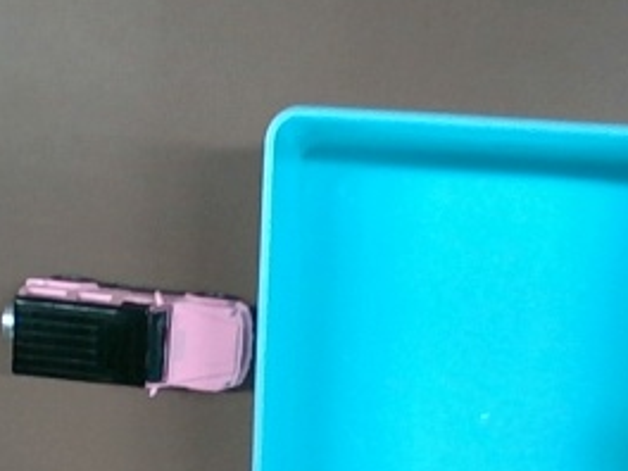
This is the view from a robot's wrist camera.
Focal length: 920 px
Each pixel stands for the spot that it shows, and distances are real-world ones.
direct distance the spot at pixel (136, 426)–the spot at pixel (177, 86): 0.19 m
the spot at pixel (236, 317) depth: 0.50 m
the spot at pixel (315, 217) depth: 0.52 m
